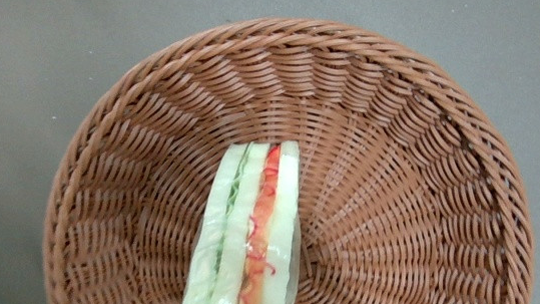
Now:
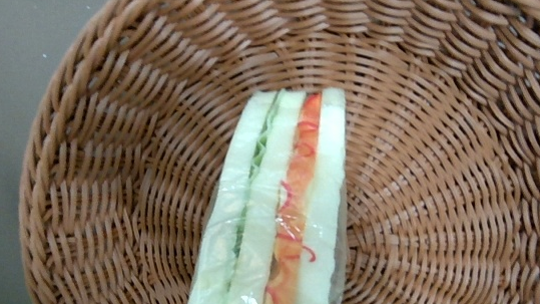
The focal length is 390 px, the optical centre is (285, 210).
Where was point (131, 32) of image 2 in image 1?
[133, 106]
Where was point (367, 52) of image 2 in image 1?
[315, 111]
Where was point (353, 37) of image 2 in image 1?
[304, 99]
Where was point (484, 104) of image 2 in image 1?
[407, 147]
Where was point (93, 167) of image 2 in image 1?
[101, 208]
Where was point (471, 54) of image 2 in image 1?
[392, 112]
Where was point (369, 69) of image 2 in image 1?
[317, 124]
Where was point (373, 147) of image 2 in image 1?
[324, 184]
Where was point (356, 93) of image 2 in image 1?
[308, 142]
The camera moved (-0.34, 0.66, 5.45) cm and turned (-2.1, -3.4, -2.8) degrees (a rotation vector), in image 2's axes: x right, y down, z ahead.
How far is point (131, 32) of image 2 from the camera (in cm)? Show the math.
Match in image 1: (133, 106)
Lens distortion: small
With the camera's turn undone = (133, 106) rotated by (2.1, 3.4, 2.8) degrees = (163, 86)
Shift in y = 86 - 32 = 54 px
Pixels from centre = 86 - 210 = -124 px
Depth = (focal length × move down - pixels from centre × move ahead) / shift = (390 × 0.66 - (-124) × 5.45) / 54 = (257.4 - (-675.8)) / 54 = 933.2 / 54 = 17.3 cm
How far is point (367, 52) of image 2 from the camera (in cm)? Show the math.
Match in image 1: (315, 111)
Lens distortion: small
With the camera's turn undone = (315, 111) rotated by (2.1, 3.4, 2.8) degrees = (344, 97)
Shift in y = 97 - 52 = 45 px
Pixels from centre = 97 - 210 = -113 px
Depth = (focal length × move down - pixels from centre × move ahead) / shift = (390 × 0.66 - (-113) × 5.45) / 45 = (257.4 - (-615.85)) / 45 = 873.25 / 45 = 19.4 cm
